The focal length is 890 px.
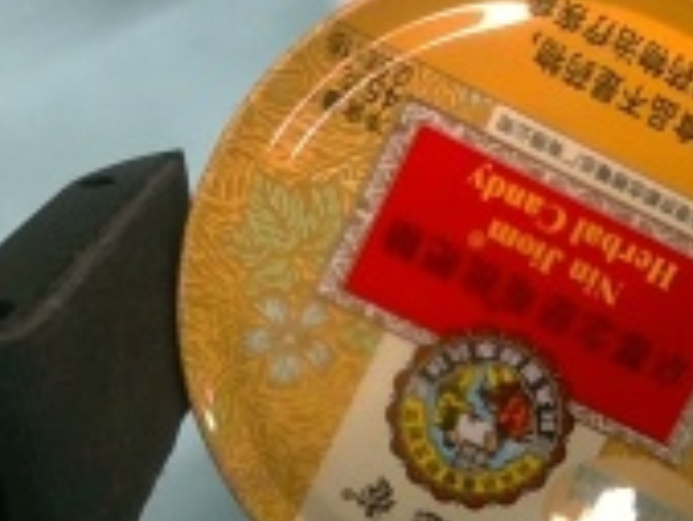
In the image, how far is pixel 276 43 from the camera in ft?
0.640

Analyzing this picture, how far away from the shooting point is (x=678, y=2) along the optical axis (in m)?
0.077

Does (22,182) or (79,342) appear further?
(22,182)

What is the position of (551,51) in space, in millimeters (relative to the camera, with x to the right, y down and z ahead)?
(18, -19, 78)

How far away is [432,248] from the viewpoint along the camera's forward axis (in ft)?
0.260

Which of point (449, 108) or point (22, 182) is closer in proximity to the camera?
point (449, 108)

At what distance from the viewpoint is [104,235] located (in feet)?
0.271

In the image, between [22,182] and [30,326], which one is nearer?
[30,326]

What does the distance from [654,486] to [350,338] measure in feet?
0.102

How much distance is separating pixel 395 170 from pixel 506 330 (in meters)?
0.017

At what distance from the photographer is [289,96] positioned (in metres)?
0.081

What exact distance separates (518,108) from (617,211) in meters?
0.013

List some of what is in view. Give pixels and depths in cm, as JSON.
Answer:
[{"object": "round yellow herbal candy tin", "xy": [531, 297], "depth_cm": 7.9}]

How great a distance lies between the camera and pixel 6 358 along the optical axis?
0.068 metres

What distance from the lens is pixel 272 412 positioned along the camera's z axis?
0.268 ft

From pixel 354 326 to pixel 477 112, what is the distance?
0.072 feet

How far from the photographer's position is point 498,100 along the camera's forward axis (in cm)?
7.9

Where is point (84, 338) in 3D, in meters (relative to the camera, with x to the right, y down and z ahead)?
(-0.021, 0.007, 0.076)
